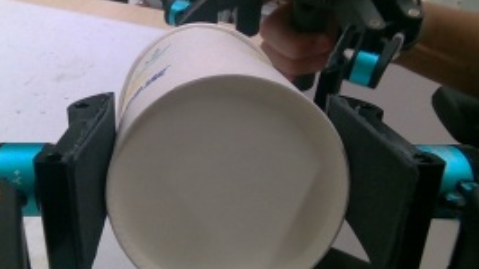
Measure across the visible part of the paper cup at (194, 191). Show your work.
Physical size ≈ 5.2 cm
Opposite edges: (130, 256), (296, 90)
Size in the image = √((296 - 130)² + (256 - 90)²) = 235 px
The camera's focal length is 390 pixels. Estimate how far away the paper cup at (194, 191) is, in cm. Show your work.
Depth = focal length × physical size / size in the image = 390 × 5.2 / 235 = 8.6 cm
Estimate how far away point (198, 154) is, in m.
0.086
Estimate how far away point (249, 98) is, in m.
0.083
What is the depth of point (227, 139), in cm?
8.6
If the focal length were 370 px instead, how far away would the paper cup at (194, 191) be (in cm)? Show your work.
Depth = focal length × physical size / size in the image = 370 × 5.2 / 235 = 8.2 cm
